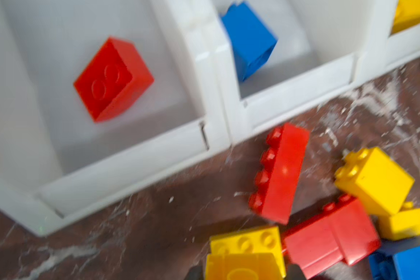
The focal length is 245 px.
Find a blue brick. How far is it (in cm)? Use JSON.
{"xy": [249, 36], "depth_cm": 17.9}
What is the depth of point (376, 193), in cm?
18.0
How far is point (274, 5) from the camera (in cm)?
22.6
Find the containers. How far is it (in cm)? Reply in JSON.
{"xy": [215, 48], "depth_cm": 12.4}
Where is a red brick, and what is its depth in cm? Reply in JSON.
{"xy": [112, 78], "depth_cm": 16.3}
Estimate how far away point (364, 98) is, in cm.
23.0
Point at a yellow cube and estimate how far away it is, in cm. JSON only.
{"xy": [413, 3], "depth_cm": 21.6}
